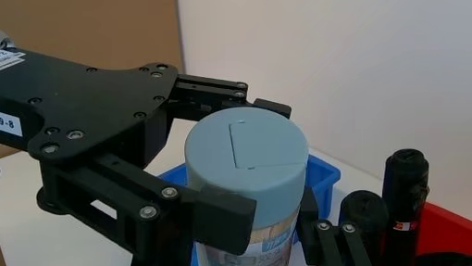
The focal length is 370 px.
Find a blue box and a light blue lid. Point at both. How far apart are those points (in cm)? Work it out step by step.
Blue box: pixel (322, 174), depth ≈ 50.5 cm
Light blue lid: pixel (246, 151), depth ≈ 13.3 cm
Difference across the image ≈ 15.1 cm
Depth difference = 50.5 − 13.3 = 37.2 cm
Straight-line distance = √(difference across the image² + depth difference²) = √(15.1² + 37.2²) = 40.1 cm
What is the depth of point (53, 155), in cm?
11.4
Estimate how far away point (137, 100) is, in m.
0.15
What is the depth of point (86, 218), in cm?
11.7
